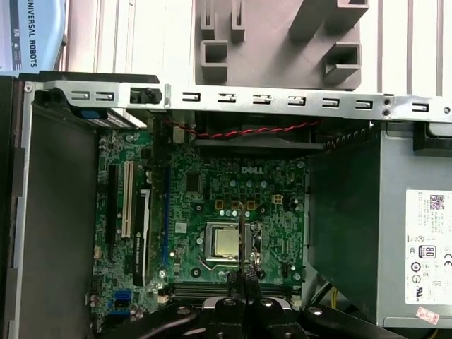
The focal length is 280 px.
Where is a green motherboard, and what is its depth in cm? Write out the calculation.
Position in the image: (191, 197)
Edge pixels: (95, 226), (303, 230)
Span in pixels = √((303 − 95)² + (230 − 226)²) = 208 px
True span ≈ 24.2 cm
Distance from the camera = focal length × true span / span in pixels = 280 × 24.2 / 208 = 32.6 cm
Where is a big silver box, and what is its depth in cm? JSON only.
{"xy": [361, 180], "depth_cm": 21.5}
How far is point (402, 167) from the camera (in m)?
0.19
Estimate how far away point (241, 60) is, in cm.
34.3
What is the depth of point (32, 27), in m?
0.31
